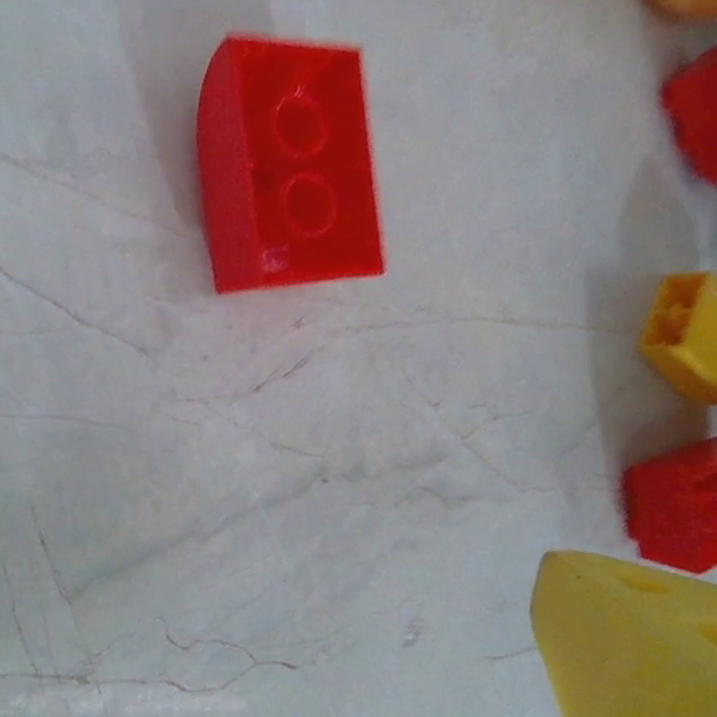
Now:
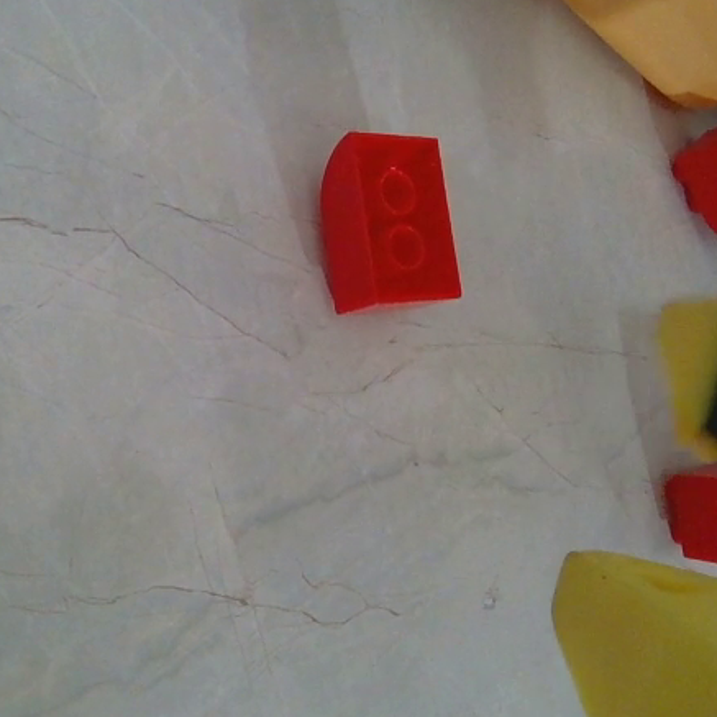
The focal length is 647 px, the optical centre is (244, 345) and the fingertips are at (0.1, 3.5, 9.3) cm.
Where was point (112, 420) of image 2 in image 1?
out of view
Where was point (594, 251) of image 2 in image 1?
[562, 201]
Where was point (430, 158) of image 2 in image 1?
[348, 77]
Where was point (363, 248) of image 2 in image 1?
[246, 207]
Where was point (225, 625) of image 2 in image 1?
[57, 714]
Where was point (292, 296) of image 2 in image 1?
[156, 268]
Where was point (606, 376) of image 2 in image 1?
[565, 355]
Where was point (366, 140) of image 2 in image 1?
[255, 48]
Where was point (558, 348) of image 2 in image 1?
[510, 324]
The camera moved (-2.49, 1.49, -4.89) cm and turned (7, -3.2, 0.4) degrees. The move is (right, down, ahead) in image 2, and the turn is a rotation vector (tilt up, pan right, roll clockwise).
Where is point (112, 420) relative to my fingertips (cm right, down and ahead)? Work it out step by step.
Match in image 1: out of view, so can't triangulate
Depth by eye ≈ 16.1 cm
Right of the camera = (x - centre x) · depth / focal length = (112 - 244) · 16.1 / 647 = -3.3 cm
Down from the camera = (y - centre y) · depth / focal length = (420 - 345) · 16.1 / 647 = 1.9 cm
Offset = (right, down, depth) - fingertips = (-3.3, 1.9, 16.1) - (0.1, 3.5, 9.3) = (-3.4, -1.6, 6.8) cm
Would closing now pinch that exact spot? no
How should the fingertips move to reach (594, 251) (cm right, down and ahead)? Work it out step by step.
Match in image 1: (562, 201)
Lens distortion: small
Without the rotation = (562, 201) rotated by (-7, 3.2, -0.4) degrees = (601, 277)
Shift in y = 277 - 251 = 26 px
Pixels from centre = 277 - 345 = -68 px
Depth = (focal length · move down - pixels from centre · move ahead) / shift = (647 · 1.49 - (-68) · (-4.89)) / 26 = (964.03 - 332.52) / 26 = 631.51 / 26 = 24.3 cm
Right of the camera ≈ 13.3 cm
Down from the camera ≈ -3.5 cm
Offset = (right, down, depth) - fingertips = (13.3, -3.5, 24.3) - (0.1, 3.5, 9.3) = (13.2, -7.0, 15.0) cm
Would closing now pinch that exact spot? no
